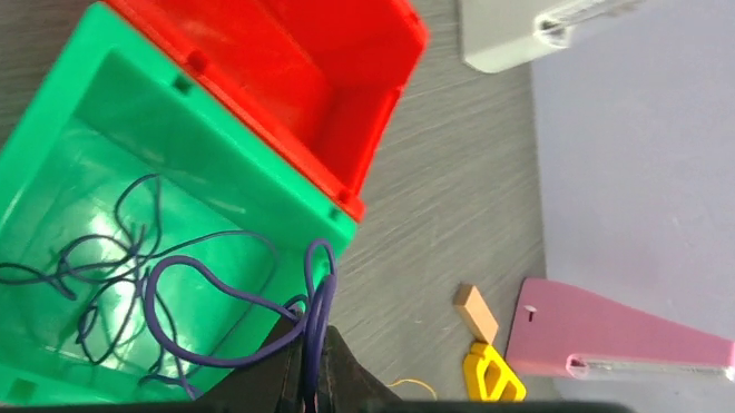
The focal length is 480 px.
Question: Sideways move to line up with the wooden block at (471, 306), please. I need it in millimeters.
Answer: Looks like 149 mm to the right.

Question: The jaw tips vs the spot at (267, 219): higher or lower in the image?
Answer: In the image, the jaw tips appear lower than the spot at (267, 219).

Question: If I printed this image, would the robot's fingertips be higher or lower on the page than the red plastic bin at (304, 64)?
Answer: In the image, the robot's fingertips appear lower than the red plastic bin at (304, 64).

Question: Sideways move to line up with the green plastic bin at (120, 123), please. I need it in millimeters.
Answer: Looks like 80 mm to the left.

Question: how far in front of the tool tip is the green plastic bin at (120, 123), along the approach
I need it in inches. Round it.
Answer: About 4 in.

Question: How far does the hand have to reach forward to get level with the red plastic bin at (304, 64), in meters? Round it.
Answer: 0.21 m or so.

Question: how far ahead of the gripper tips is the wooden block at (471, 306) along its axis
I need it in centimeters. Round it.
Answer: Approx. 19 cm.

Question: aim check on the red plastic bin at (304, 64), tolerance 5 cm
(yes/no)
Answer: Yes.

